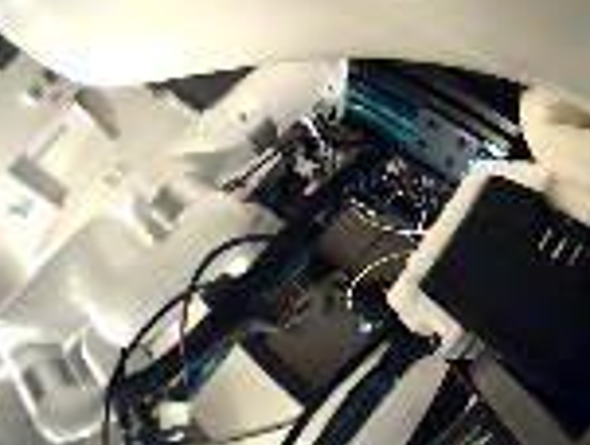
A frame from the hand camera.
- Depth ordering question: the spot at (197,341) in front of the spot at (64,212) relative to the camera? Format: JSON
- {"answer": true}
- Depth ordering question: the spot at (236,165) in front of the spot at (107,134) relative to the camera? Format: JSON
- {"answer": true}
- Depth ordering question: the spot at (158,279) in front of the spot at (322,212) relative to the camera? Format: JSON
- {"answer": true}
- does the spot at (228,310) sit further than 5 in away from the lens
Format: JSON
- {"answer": true}
